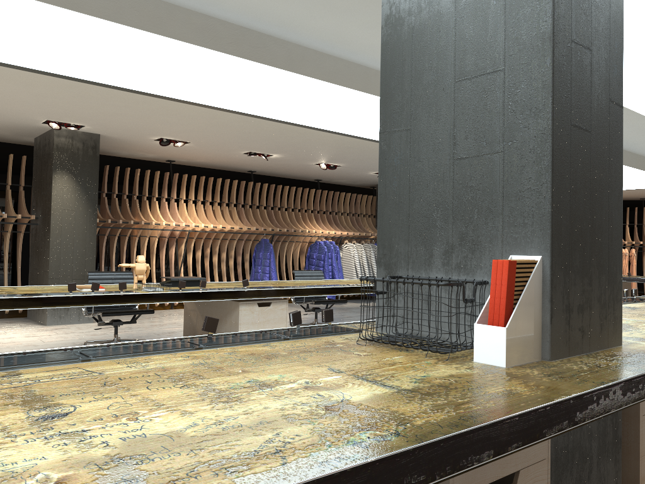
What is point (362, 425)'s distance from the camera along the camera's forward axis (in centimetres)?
124

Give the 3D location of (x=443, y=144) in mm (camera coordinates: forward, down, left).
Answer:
(2435, -382, -529)

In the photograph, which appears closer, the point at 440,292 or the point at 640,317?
the point at 440,292

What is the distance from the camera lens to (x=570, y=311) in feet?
7.01

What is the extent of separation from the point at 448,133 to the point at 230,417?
5.30 ft

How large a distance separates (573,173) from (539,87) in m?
0.36

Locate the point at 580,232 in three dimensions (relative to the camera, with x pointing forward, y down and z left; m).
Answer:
(2.20, 0.00, -1.01)

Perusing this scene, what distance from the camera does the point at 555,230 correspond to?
2.07 meters

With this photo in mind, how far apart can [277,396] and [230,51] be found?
3167 millimetres

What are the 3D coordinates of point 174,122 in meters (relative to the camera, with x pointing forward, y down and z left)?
(7.38, -1.45, 1.96)

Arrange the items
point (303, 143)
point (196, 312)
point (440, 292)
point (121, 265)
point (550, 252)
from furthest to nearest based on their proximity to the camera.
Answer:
point (303, 143)
point (196, 312)
point (121, 265)
point (440, 292)
point (550, 252)

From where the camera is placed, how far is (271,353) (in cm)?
207

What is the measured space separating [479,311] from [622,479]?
1118 mm

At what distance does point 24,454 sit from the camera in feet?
3.35

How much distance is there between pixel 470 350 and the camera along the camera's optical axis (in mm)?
2237

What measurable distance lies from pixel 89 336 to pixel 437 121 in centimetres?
591

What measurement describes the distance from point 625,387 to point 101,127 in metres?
7.54

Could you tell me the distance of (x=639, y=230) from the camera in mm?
21114

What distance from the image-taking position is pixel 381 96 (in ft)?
8.98

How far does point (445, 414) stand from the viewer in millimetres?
1329

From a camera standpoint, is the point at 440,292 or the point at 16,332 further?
the point at 16,332

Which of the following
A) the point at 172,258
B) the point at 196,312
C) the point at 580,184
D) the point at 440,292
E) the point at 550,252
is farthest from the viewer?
the point at 172,258

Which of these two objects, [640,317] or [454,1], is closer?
[454,1]
